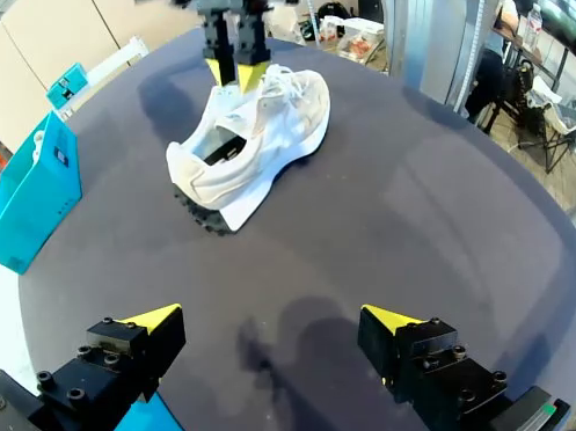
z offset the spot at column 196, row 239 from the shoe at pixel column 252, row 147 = 5.4 cm
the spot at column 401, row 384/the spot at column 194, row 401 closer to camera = the spot at column 401, row 384
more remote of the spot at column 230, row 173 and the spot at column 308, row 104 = the spot at column 308, row 104
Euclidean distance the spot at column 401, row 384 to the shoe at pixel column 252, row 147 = 23.8 cm
